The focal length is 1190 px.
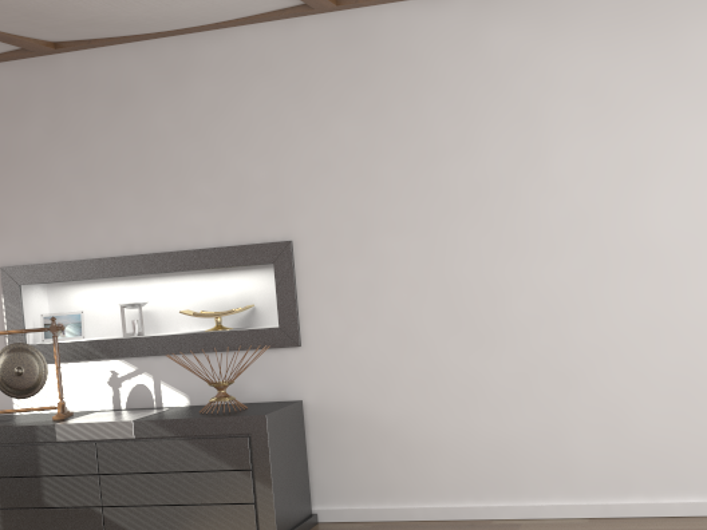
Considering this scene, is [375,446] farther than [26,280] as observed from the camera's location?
No

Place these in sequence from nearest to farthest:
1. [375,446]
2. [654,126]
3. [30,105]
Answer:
[654,126]
[375,446]
[30,105]

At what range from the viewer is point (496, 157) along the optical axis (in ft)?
17.8

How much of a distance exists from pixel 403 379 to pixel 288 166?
3.78 ft

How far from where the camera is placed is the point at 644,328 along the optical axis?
5.26 metres

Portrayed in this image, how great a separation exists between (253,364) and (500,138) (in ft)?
5.24

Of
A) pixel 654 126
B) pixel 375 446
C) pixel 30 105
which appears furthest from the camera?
pixel 30 105

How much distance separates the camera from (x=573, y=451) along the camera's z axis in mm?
5354

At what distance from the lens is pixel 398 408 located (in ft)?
18.3

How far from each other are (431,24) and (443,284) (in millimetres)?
1177

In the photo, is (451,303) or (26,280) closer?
(451,303)

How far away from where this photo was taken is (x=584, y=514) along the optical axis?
17.5 ft

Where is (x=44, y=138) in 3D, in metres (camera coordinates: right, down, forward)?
(-1.57, -0.64, 6.07)

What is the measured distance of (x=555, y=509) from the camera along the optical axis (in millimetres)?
5360

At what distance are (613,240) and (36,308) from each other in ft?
9.84

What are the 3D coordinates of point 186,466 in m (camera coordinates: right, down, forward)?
(-0.75, 0.91, 5.28)

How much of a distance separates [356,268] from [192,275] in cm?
99

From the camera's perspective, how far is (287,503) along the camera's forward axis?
532 cm

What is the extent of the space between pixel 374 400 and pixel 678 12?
2184 mm

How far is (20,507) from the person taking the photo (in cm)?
552

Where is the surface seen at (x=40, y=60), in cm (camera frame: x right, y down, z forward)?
(-158, -102, 606)

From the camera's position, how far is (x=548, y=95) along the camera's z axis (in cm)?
536
